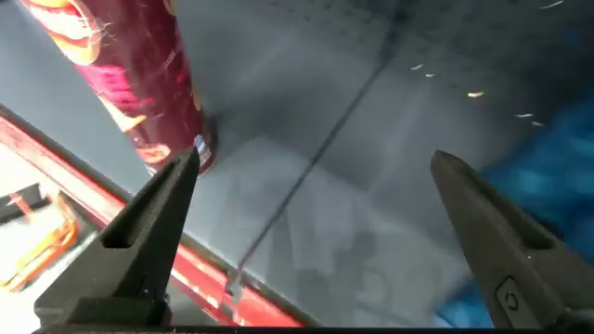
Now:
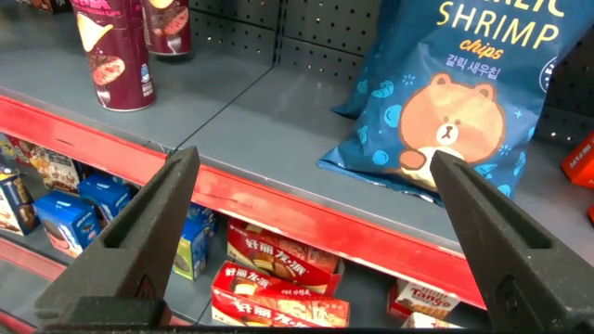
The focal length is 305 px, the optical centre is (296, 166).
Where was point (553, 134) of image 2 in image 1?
out of view
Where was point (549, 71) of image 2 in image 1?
out of view
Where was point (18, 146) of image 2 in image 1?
hidden
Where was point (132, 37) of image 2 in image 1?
[175, 116]
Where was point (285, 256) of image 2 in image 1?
hidden
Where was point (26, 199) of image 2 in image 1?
hidden
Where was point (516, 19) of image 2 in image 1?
out of view
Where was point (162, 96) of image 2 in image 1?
[223, 147]
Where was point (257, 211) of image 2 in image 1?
out of view
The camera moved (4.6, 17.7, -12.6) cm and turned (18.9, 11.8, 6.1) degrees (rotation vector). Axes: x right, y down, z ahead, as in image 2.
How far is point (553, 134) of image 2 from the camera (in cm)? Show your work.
In image 1: out of view, so can't triangulate
Estimated depth ≈ 45.0 cm
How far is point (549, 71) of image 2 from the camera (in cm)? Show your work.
In image 1: out of view, so can't triangulate
Estimated depth ≈ 24.2 cm
